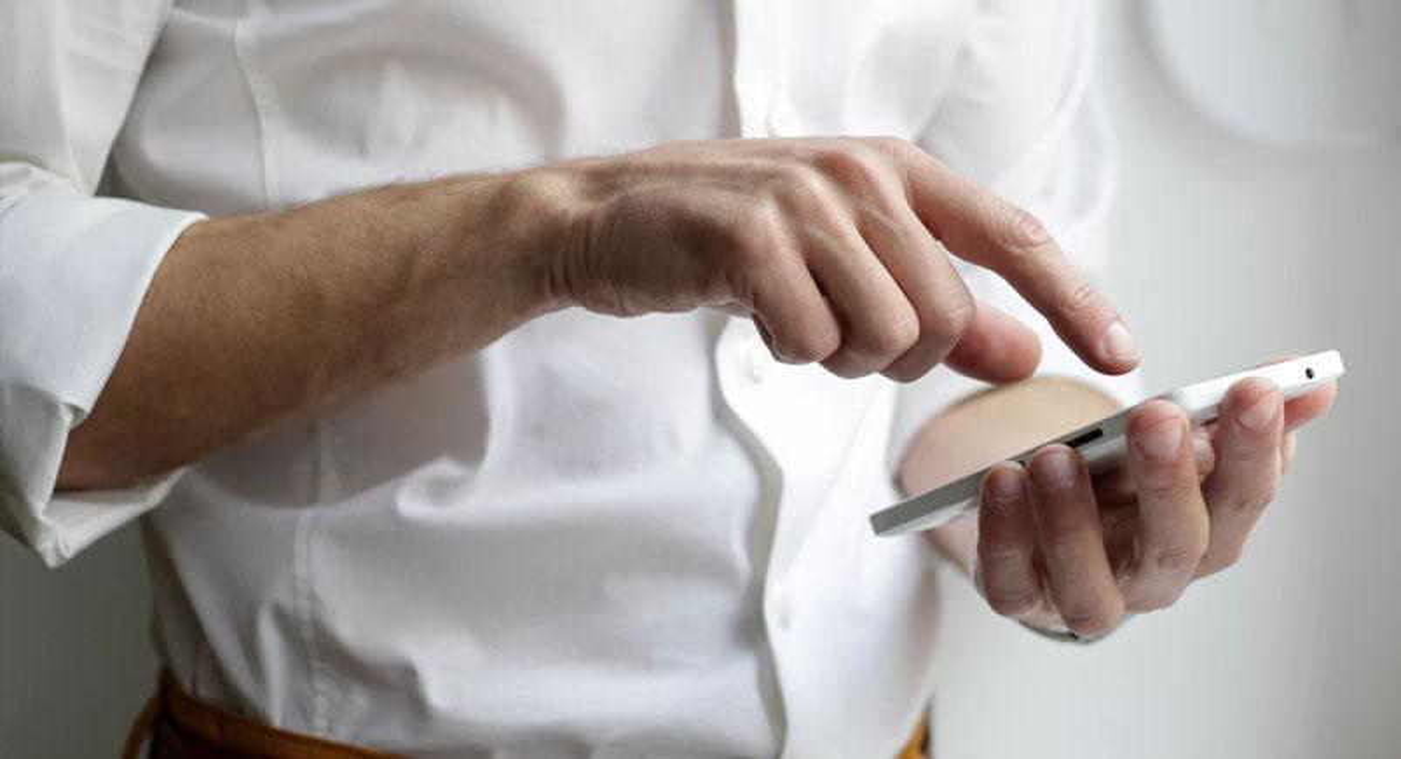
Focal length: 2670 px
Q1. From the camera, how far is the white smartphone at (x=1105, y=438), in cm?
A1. 73.3

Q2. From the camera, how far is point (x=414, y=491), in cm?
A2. 82.3

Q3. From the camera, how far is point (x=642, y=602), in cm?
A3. 84.3

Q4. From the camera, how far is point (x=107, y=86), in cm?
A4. 78.6

